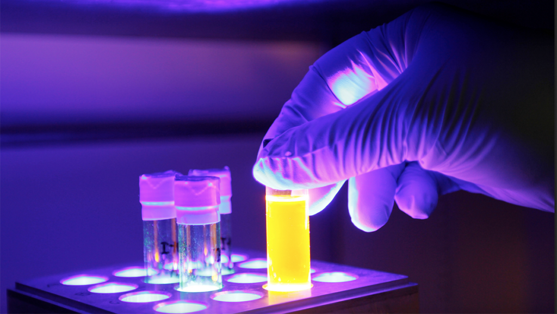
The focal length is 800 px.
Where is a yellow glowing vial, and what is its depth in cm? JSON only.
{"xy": [287, 241], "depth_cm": 29.3}
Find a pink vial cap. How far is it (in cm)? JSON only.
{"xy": [196, 191], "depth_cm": 29.0}
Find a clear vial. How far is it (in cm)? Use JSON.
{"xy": [199, 233], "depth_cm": 30.5}
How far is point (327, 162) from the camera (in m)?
0.276
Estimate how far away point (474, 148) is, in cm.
26.1
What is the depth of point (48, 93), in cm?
33.3
